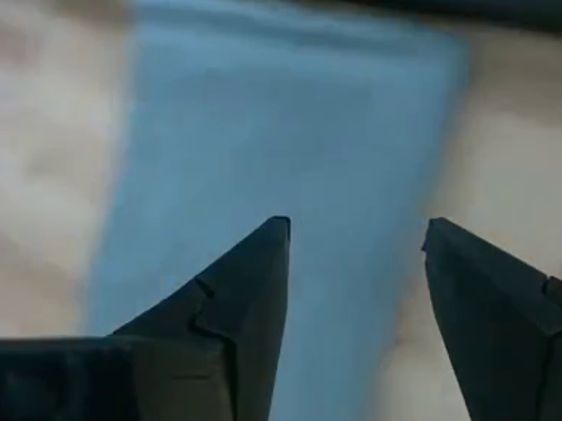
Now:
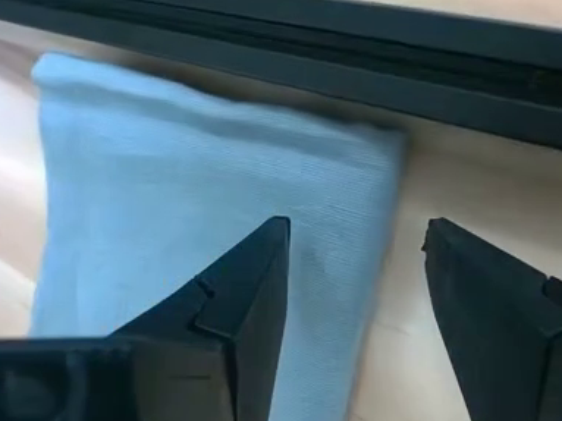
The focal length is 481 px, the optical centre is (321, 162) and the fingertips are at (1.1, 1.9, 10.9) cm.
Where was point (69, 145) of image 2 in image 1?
[155, 67]
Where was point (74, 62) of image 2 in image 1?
out of view
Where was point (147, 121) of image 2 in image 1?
[230, 40]
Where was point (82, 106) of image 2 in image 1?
[170, 30]
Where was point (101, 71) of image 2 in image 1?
out of view
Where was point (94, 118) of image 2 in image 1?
[183, 37]
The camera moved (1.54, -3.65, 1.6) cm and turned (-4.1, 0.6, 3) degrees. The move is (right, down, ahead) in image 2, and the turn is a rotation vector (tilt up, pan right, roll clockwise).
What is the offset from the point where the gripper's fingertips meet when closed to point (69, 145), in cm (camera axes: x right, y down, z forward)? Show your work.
In image 1: (155, 67)
Lens distortion: small
Without the rotation = (155, 67) rotated by (4.1, -0.6, -3) degrees = (141, 39)
Shift in y = 39 − 145 = -106 px
Pixels from centre = 39 − 162 = -123 px
Depth = (focal length × move down − pixels from centre × move ahead) / shift = (481 × (-3.65) − (-123) × 1.6) / (-106) = (-1755.65 − (-196.8)) / (-106) = -1558.85 / (-106) = 14.7 cm
Right of the camera = (x − centre x) × depth / focal length = (69 − 321) × 14.7 / 481 = -7.7 cm
Down from the camera = (y − centre y) × depth / focal length = (145 − 162) × 14.7 / 481 = -0.5 cm
Offset = (right, down, depth) − fingertips = (-7.7, -0.5, 14.7) − (1.1, 1.9, 10.9) = (-8.8, -2.4, 3.8) cm
Is that point where the fingertips would close? no
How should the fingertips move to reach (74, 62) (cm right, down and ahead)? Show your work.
In image 1: out of view, so can't triangulate
Depth ≈ 13.5 cm
Right of the camera = (x − centre x) × depth / focal length = (74 − 321) × 13.5 / 481 = -6.9 cm
Down from the camera = (y − centre y) × depth / focal length = (62 − 162) × 13.5 / 481 = -2.8 cm
Offset = (right, down, depth) − fingertips = (-6.9, -2.8, 13.5) − (1.1, 1.9, 10.9) = (-8.0, -4.7, 2.6) cm
Is that point where the fingertips would close? no
